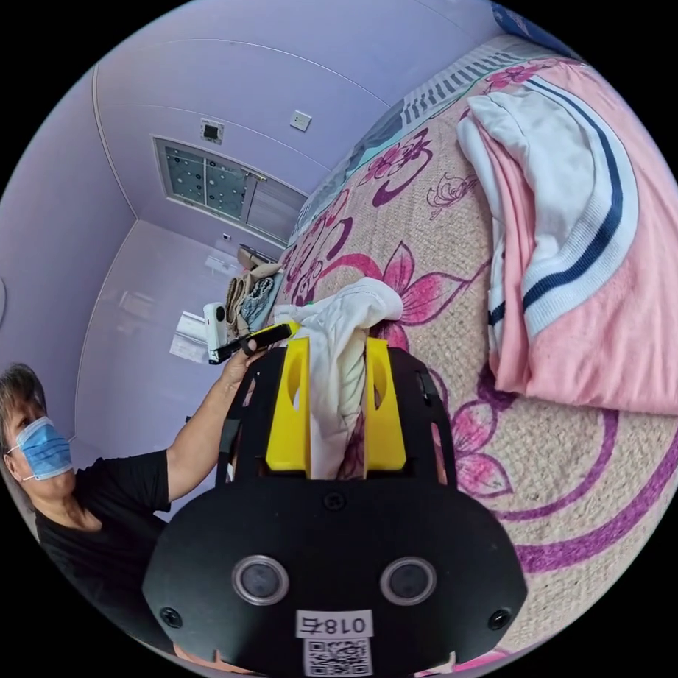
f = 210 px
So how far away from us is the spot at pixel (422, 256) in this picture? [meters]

It's roughly 0.187m from the lens.

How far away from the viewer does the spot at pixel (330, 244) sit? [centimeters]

Maybe 43.3cm.

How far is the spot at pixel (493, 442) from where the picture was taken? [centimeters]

About 8.7cm from the camera.

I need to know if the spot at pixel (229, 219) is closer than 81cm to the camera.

no

